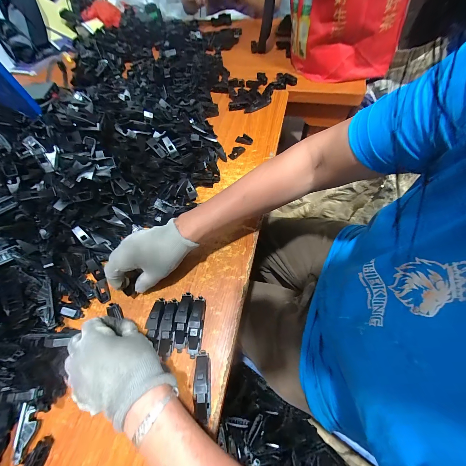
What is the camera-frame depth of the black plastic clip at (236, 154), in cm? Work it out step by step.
Edge pixels: (229, 158), (243, 146)
Actual size across the line of sight ≈ 4.2 cm
Size in pixels = √((243 − 229)² + (158 − 146)²) = 18 px
Focal length ≈ 210 px
Depth = focal length × actual size ÷ size in pixels = 210 × 4.2 ÷ 18 = 49.0 cm
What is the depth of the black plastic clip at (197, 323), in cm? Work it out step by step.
Edge pixels: (200, 297), (192, 357)
Actual size across the line of sight ≈ 8.9 cm
Size in pixels = √((200 − 192)² + (357 − 297)²) = 61 px
Depth = focal length × actual size ÷ size in pixels = 210 × 8.9 ÷ 61 = 30.6 cm
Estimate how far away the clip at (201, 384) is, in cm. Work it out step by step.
Edge pixels: (202, 351), (201, 425)
Actual size across the line of sight ≈ 9.6 cm
Size in pixels = √((202 − 201)² + (425 − 351)²) = 74 px
Depth = focal length × actual size ÷ size in pixels = 210 × 9.6 ÷ 74 = 27.2 cm
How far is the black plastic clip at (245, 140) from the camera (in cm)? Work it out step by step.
Edge pixels: (236, 137), (253, 141)
Actual size across the line of sight ≈ 4.1 cm
Size in pixels = √((253 − 236)² + (141 − 137)²) = 17 px
Depth = focal length × actual size ÷ size in pixels = 210 × 4.1 ÷ 17 = 50.6 cm
